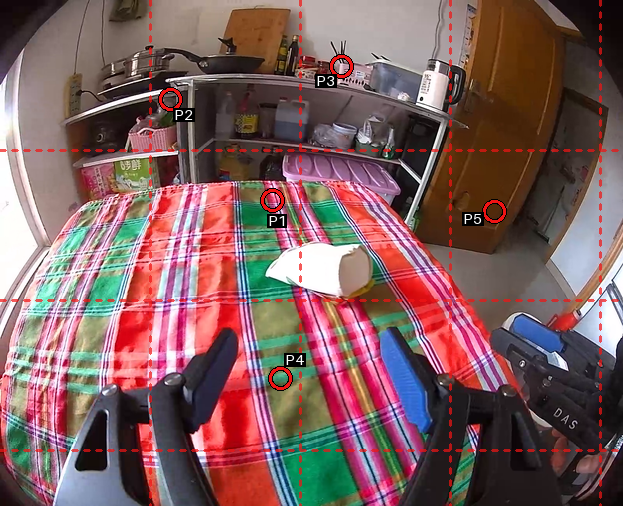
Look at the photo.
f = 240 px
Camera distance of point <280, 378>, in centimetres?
17.0
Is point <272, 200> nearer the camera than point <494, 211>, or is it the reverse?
point <272, 200>
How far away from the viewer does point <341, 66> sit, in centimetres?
72.9
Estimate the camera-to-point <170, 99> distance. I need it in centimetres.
65.0
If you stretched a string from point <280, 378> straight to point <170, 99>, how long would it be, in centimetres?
102.5
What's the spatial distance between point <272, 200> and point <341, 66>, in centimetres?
84.3
